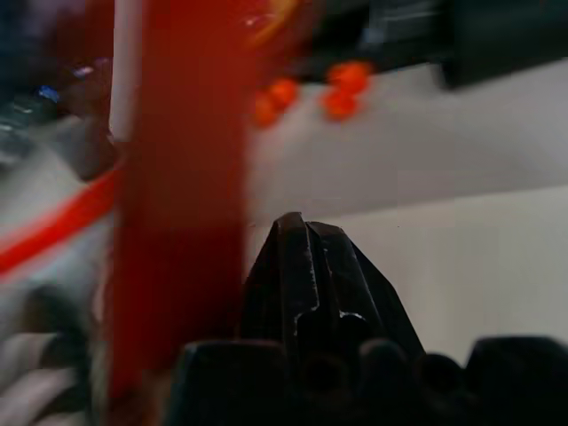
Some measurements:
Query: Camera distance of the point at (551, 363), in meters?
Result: Seen from the camera, the point at (551, 363) lies at a depth of 0.053 meters.
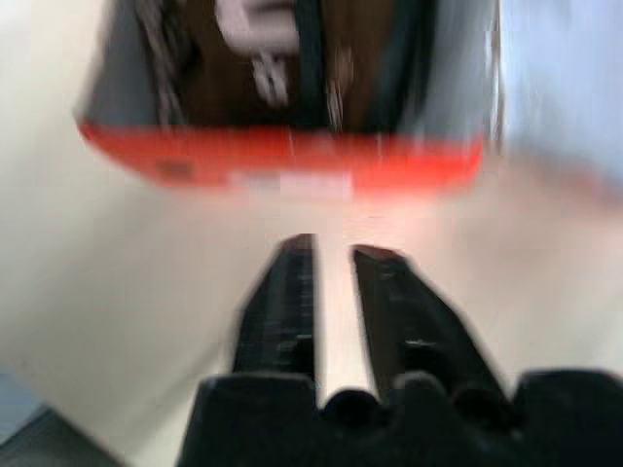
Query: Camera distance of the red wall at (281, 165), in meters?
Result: Seen from the camera, the red wall at (281, 165) lies at a depth of 0.162 meters.
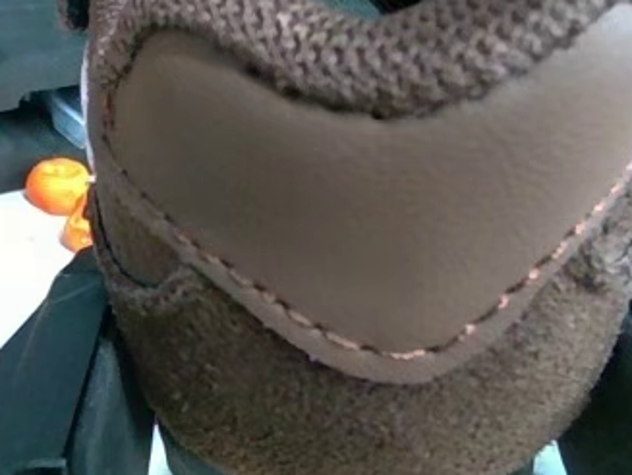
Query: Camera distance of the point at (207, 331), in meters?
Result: Seen from the camera, the point at (207, 331) lies at a depth of 0.064 meters.
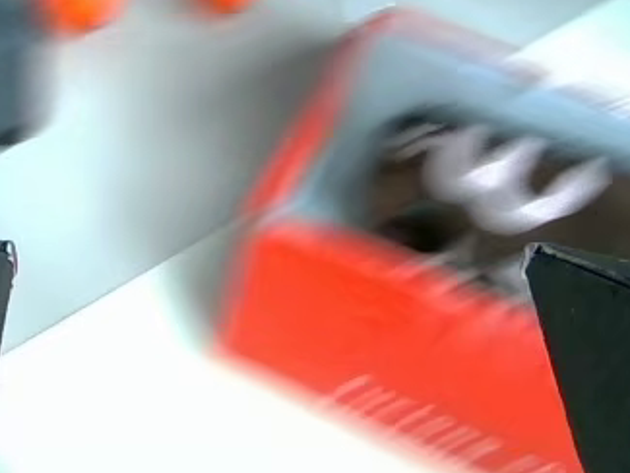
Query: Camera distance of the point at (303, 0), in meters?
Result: Seen from the camera, the point at (303, 0) lies at a depth of 0.514 meters.
